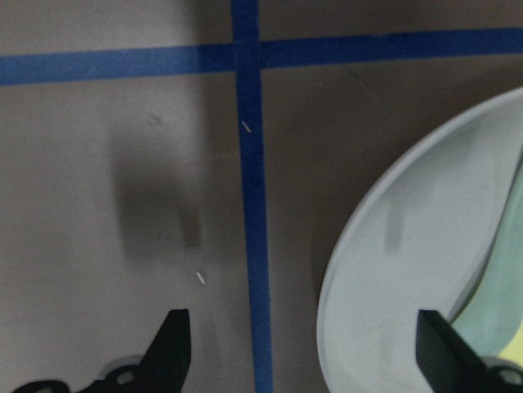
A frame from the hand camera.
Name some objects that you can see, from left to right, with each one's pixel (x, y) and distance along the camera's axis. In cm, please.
1. white plate: [417, 238], 19.6 cm
2. light green utensil: [490, 322], 20.8 cm

